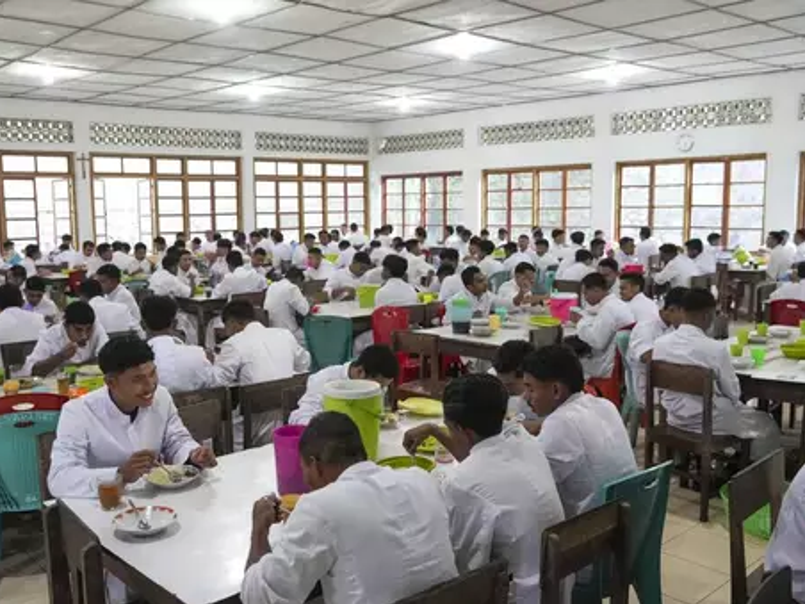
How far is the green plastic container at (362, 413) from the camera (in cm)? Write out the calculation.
Endpoints: (368, 380), (368, 458)
Actual size ≈ 24.8 cm
Size in the image = 458 - 380 = 78 px
Focal length ≈ 850 px
Depth = focal length * actual size / size in the image = 850 * 24.8 / 78 = 270.3 cm
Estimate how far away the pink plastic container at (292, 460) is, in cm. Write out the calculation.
Endpoints: (288, 424), (291, 494)
Actual size ≈ 21.5 cm
Size in the image = sqrt((291 - 288)^2 + (494 - 424)^2) = 70 px
Depth = focal length * actual size / size in the image = 850 * 21.5 / 70 = 261.1 cm
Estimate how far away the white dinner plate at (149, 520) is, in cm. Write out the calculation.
Endpoints: (113, 526), (177, 517)
Actual size ≈ 18.8 cm
Size in the image = sqrt((177 - 113)^2 + (526 - 517)^2) = 65 px
Depth = focal length * actual size / size in the image = 850 * 18.8 / 65 = 245.8 cm
